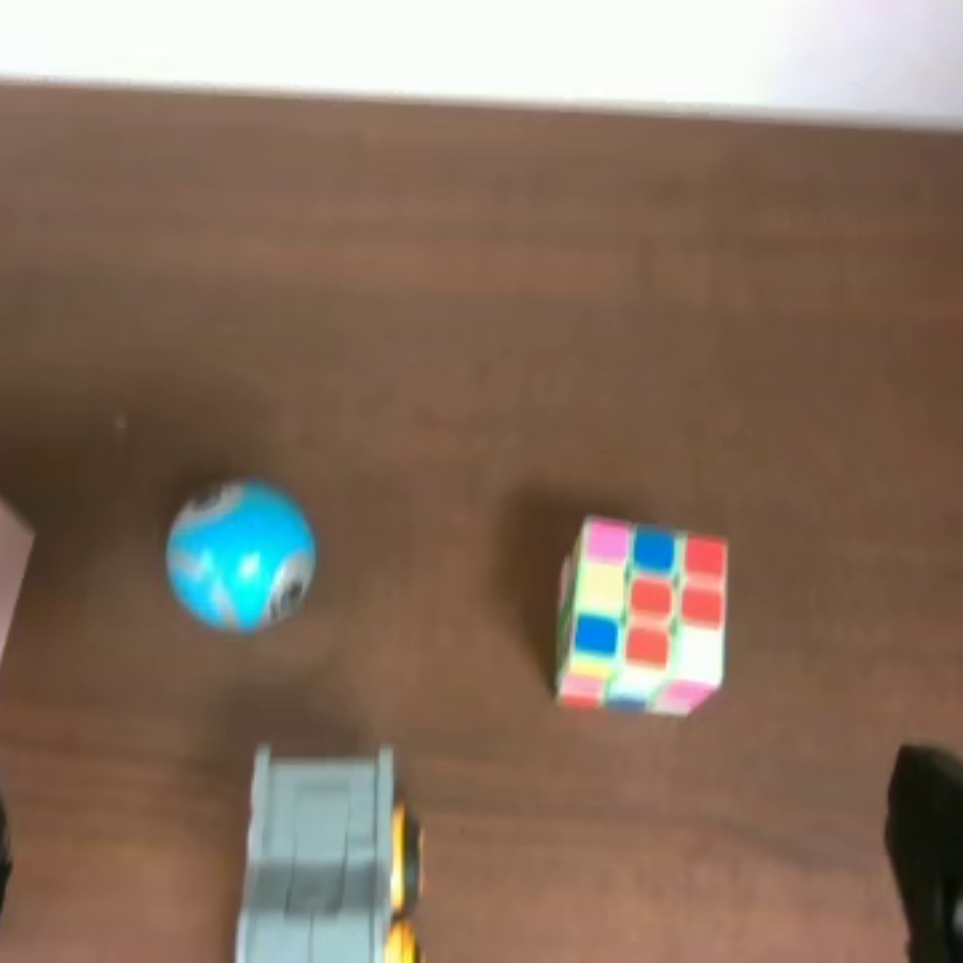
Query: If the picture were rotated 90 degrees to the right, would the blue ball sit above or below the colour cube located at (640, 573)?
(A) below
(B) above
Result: (B) above
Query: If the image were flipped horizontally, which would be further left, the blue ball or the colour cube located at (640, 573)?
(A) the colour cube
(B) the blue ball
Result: (A) the colour cube
